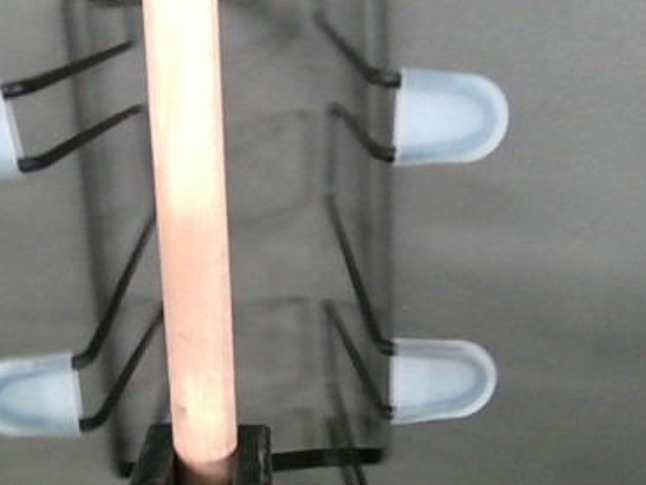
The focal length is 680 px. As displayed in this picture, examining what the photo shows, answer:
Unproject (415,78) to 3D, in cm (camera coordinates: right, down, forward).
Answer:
(2.0, -3.6, 15.2)

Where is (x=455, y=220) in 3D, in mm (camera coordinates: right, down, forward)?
(61, -10, 324)

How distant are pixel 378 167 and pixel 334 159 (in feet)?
0.07

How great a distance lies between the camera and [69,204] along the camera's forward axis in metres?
0.30

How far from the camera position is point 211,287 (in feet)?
0.43

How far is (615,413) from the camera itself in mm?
353

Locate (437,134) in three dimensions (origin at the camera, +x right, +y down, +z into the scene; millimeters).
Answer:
(25, -24, 154)

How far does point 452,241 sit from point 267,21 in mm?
131

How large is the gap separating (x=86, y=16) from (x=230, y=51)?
0.07 metres

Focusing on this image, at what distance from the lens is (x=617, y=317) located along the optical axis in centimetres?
34.2

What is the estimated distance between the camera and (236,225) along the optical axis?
1.030 ft

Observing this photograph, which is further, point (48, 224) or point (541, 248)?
point (541, 248)

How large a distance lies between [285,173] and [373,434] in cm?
13.7

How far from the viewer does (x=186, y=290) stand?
0.13 meters

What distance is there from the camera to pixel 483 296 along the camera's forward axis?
1.093ft

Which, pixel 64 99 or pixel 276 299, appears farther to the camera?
pixel 276 299

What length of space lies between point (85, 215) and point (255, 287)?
0.09 meters

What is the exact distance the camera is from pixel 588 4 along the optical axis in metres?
0.31

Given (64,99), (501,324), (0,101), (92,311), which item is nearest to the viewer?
(0,101)

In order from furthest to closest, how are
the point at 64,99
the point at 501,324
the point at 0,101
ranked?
the point at 501,324
the point at 64,99
the point at 0,101

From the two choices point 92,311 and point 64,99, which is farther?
point 92,311

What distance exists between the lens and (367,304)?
1.075ft

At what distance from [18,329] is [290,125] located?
0.16 meters
